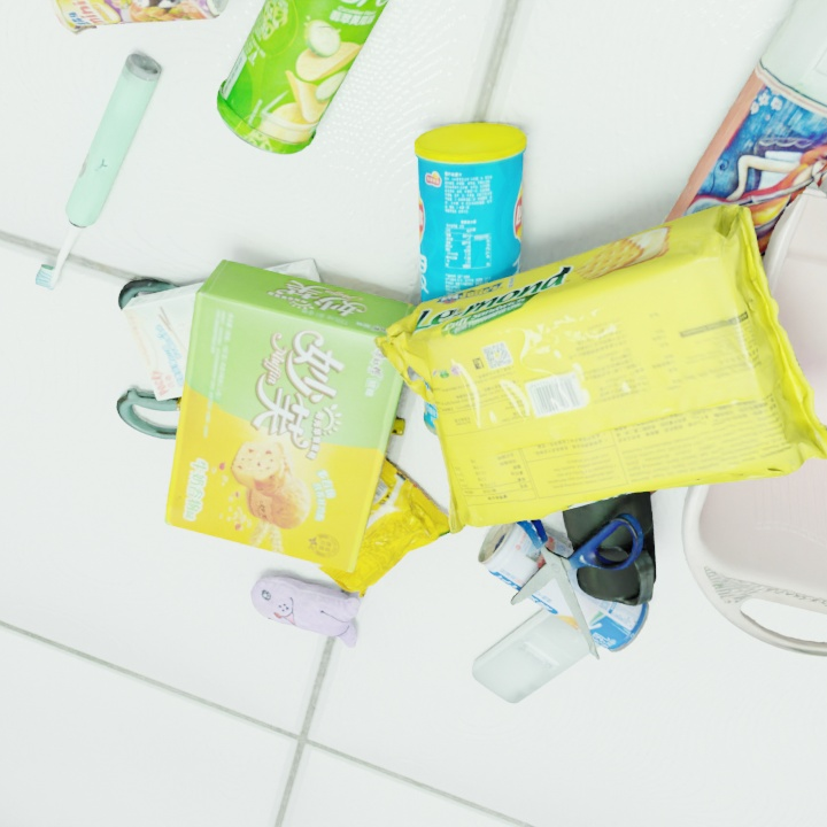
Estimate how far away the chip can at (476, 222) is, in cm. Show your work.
Edge pixels: (468, 123), (472, 287)
True size across the line of sight ≈ 11.3 cm
Size in pixels = √((472 - 468)² + (287 - 123)²) = 164 px
Focal length ≈ 1050 px
Depth = focal length · true size / size in pixels = 1050 · 11.3 / 164 = 72.3 cm
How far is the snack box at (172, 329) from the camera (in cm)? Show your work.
Edge pixels: (137, 350), (321, 278)
True size across the line of sight ≈ 15.4 cm
Size in pixels = √((321 - 137)² + (350 - 278)²) = 198 px
Depth = focal length · true size / size in pixels = 1050 · 15.4 / 198 = 81.7 cm
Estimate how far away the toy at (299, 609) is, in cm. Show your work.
Edge pixels: (251, 588), (356, 623)
True size across the line of sight ≈ 10.4 cm
Size in pixels = √((356 - 251)² + (623 - 588)²) = 111 px
Depth = focal length · true size / size in pixels = 1050 · 10.4 / 111 = 98.4 cm
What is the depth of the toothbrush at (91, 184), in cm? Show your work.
Edge pixels: (148, 55), (50, 289)
True size across the line of sight ≈ 19.3 cm
Size in pixels = √((148 - 50)² + (289 - 55)²) = 254 px
Depth = focal length · true size / size in pixels = 1050 · 19.3 / 254 = 79.8 cm
